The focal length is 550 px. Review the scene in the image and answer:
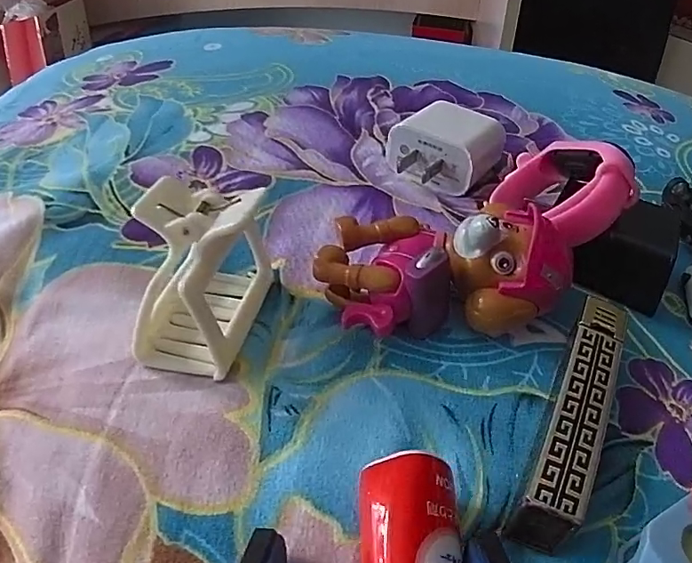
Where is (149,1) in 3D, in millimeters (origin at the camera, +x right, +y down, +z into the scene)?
(-553, -830, 1352)

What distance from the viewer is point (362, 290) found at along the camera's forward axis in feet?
0.54

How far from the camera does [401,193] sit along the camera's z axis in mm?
236

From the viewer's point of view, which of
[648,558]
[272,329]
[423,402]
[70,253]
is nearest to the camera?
[648,558]

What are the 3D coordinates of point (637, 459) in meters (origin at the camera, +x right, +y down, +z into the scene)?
(0.086, 0.049, 0.137)

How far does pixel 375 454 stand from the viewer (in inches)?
5.42

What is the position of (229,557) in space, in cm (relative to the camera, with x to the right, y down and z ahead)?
(-2.9, 6.4, 11.5)

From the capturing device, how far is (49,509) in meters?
0.12

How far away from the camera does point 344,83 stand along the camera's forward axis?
33.3 cm

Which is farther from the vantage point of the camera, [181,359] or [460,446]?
[181,359]

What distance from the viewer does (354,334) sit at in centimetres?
17.2

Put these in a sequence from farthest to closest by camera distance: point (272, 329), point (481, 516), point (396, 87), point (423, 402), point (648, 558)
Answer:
point (396, 87)
point (272, 329)
point (423, 402)
point (481, 516)
point (648, 558)

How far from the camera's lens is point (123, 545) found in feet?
0.38

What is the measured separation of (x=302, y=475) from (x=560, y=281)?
97 millimetres

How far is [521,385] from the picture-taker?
15.8 centimetres

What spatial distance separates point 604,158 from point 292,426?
0.14m

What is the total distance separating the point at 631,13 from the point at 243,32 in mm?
1069

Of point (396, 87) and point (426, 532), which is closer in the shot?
point (426, 532)

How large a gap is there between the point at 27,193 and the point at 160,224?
128mm

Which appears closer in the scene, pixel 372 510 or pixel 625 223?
pixel 372 510

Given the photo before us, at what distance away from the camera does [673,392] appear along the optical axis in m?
0.16

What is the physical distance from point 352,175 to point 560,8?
3.788 feet

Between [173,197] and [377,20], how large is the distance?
1493 millimetres
